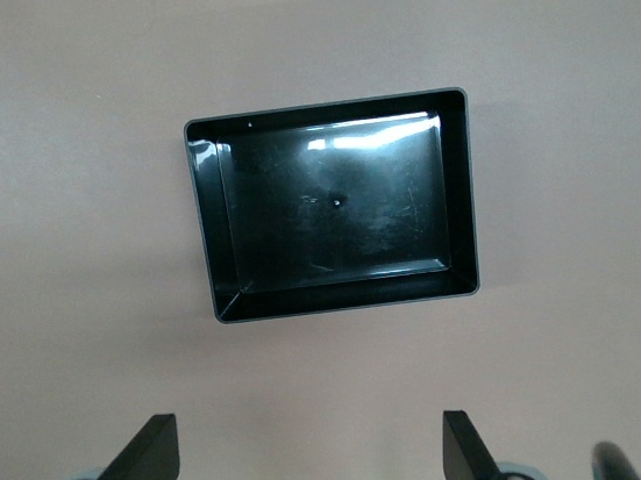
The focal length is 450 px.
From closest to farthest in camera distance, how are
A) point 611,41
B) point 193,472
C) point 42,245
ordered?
point 611,41, point 42,245, point 193,472

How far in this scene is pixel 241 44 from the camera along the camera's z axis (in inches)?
23.43

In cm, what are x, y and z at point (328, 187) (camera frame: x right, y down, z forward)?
(1.2, -7.1, 61.8)

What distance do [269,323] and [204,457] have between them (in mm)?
241

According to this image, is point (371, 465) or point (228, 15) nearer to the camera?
point (228, 15)

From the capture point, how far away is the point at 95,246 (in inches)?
25.32

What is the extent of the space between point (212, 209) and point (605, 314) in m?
0.57

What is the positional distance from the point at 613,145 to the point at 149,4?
2.094 feet

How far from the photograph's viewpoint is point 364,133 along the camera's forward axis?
1.982 ft

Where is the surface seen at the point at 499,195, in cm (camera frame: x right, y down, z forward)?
(24.6, -6.1, 60.9)

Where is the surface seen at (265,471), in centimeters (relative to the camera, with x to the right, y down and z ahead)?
(-8.4, 35.8, 68.5)

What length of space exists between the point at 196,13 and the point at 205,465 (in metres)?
0.65

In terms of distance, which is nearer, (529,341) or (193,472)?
(529,341)

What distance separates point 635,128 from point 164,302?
2.271 feet

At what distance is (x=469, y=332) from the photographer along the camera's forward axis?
0.64 meters

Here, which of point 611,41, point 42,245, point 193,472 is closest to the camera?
point 611,41

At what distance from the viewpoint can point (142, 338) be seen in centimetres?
66.2

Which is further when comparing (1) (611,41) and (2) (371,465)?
(2) (371,465)

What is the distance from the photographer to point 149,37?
59.8 cm

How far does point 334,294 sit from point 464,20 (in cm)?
39.4

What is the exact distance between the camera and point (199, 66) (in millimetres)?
601

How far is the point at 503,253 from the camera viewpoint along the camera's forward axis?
620 millimetres

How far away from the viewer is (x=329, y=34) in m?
0.59
